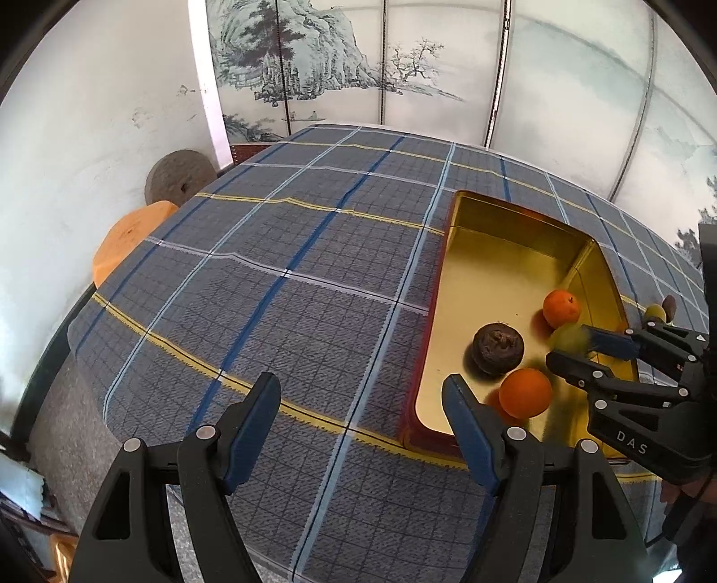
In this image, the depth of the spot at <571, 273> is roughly 0.25 meters.
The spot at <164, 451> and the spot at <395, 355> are 0.16 meters apart.
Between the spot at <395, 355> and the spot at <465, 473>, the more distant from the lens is the spot at <395, 355>.
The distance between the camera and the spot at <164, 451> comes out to 0.06 meters.
